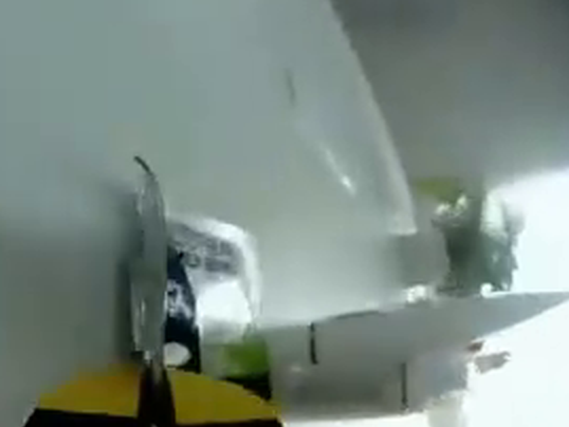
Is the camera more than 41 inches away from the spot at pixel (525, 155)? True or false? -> true
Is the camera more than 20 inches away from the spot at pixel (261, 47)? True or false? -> false
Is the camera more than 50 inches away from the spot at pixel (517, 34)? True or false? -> true
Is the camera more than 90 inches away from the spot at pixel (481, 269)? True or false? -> false
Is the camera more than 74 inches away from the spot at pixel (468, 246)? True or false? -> false
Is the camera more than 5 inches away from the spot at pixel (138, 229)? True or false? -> true
